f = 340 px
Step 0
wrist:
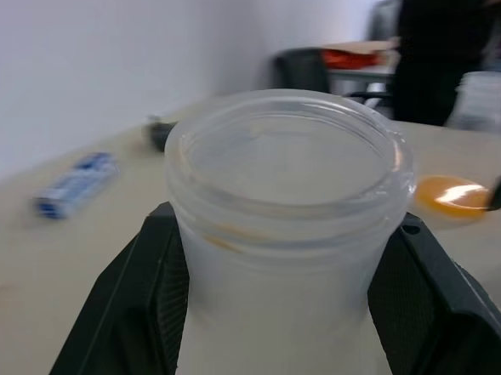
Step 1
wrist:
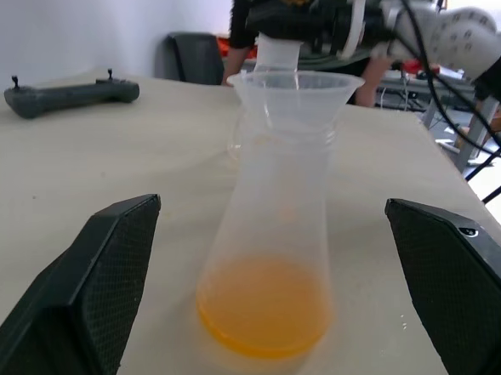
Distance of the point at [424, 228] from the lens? about 8.4 cm
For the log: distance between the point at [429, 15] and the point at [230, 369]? about 33.6 cm
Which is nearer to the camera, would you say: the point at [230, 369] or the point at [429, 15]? the point at [230, 369]
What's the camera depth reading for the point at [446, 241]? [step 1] about 7.4 cm
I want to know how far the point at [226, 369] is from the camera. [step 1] about 16.9 cm
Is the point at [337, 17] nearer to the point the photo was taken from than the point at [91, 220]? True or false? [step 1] false
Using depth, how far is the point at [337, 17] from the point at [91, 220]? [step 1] about 25.7 cm
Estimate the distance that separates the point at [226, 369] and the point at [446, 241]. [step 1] about 13.7 cm
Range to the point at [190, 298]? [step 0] about 8.0 cm
